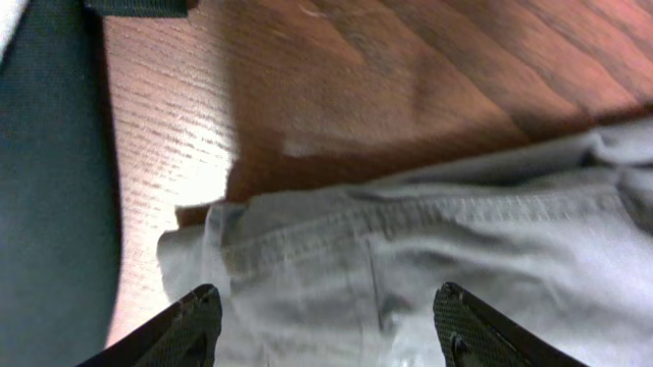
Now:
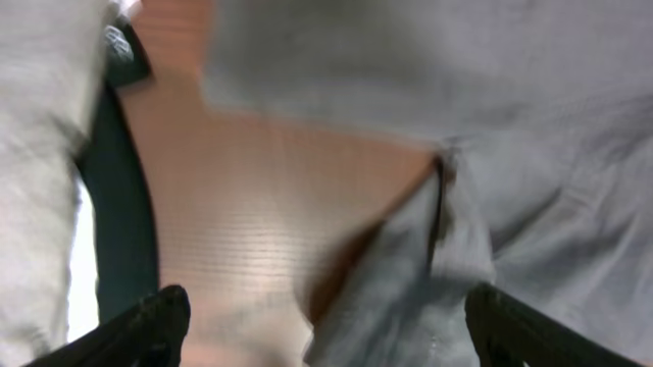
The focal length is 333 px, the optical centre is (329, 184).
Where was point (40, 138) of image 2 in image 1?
out of view
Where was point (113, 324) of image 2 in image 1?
on the gripper
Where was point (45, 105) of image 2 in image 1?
out of view
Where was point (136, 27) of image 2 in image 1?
out of view
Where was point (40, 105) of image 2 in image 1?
out of view
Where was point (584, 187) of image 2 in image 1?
out of view
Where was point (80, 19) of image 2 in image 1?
out of view
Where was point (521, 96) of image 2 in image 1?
out of view
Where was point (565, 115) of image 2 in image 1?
out of view
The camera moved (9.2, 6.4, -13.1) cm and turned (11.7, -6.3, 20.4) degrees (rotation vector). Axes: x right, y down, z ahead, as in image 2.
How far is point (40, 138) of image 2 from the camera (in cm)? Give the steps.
Match in image 1: out of view, so can't triangulate
Estimated depth ≈ 21.6 cm
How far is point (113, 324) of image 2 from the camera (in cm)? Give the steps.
Match in image 1: it moves with the camera, so can't triangulate
Estimated depth ≈ 6.7 cm
